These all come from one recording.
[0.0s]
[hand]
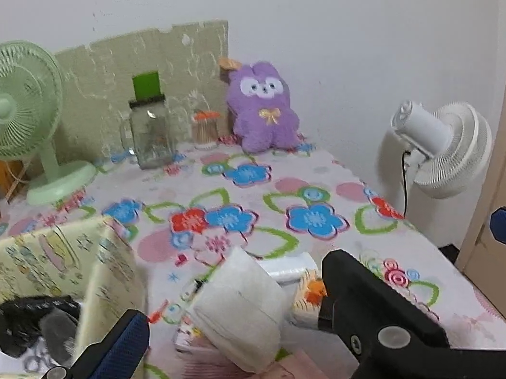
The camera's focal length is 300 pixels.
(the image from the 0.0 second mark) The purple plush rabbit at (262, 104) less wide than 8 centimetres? No
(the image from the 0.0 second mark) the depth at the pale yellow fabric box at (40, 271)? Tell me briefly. 21.6 centimetres from the camera.
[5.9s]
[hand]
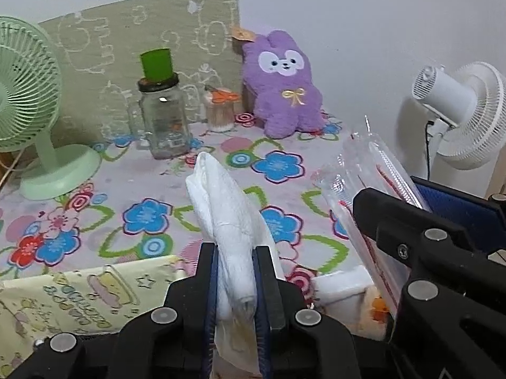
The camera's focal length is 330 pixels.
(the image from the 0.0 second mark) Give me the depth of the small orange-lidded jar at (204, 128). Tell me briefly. Close to 57.6 centimetres.
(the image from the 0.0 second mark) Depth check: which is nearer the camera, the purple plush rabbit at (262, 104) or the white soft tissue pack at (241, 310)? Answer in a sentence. That's the white soft tissue pack.
